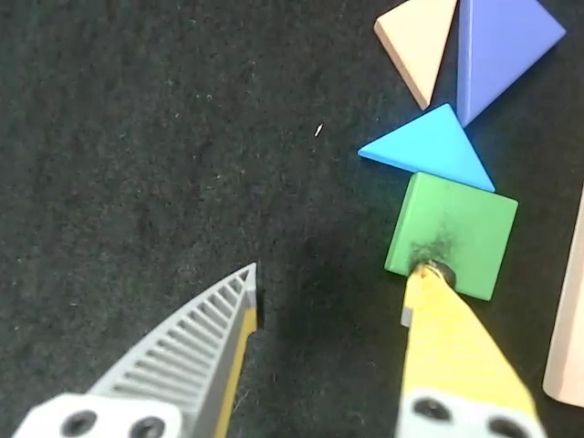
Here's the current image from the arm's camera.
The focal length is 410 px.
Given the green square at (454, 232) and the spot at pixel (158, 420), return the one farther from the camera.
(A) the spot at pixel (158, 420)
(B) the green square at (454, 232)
B
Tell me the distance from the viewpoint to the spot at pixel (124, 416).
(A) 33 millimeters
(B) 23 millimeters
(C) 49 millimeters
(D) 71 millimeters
D
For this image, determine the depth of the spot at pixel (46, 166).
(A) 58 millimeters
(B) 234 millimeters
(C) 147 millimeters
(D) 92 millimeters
C
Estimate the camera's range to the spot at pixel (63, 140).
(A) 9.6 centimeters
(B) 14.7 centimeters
B
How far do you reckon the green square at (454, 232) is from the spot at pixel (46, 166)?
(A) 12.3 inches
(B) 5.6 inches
B
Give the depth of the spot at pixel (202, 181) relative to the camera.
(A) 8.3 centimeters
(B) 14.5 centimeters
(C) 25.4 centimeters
B
